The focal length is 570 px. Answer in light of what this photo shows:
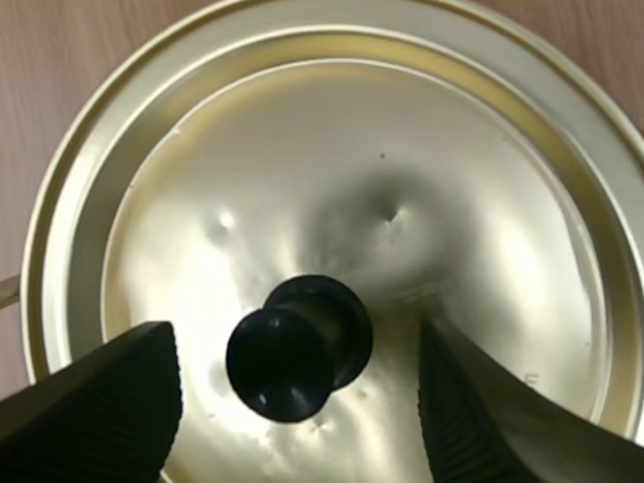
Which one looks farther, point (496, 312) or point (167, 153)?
point (167, 153)

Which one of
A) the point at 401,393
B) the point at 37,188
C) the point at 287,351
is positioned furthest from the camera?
the point at 37,188

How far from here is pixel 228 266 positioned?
15.0cm

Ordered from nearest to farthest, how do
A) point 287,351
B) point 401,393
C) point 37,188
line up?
1. point 287,351
2. point 401,393
3. point 37,188

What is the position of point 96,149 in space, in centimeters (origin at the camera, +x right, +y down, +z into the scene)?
(-6.0, -2.5, 15.4)

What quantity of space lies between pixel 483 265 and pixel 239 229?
6.2 centimetres

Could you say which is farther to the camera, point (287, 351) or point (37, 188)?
point (37, 188)

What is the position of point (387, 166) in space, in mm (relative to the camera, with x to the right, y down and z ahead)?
(16, -18, 133)

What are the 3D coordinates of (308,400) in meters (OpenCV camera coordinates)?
(-0.002, 0.031, 0.113)

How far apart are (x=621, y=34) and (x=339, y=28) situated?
10.6 centimetres

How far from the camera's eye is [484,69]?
121mm

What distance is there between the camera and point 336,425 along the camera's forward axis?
0.145 meters

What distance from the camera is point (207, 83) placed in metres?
0.143

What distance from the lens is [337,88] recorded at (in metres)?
0.134

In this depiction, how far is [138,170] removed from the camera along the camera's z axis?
0.155 m

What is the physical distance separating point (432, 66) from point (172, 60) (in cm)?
6.6

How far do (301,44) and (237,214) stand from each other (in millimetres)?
46

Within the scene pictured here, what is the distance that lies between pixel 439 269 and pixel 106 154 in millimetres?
92

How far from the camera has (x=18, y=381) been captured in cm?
26.7

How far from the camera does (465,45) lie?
121 millimetres

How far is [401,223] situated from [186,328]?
6.5 centimetres

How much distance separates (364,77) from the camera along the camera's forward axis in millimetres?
132

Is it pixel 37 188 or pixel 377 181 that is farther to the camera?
pixel 37 188
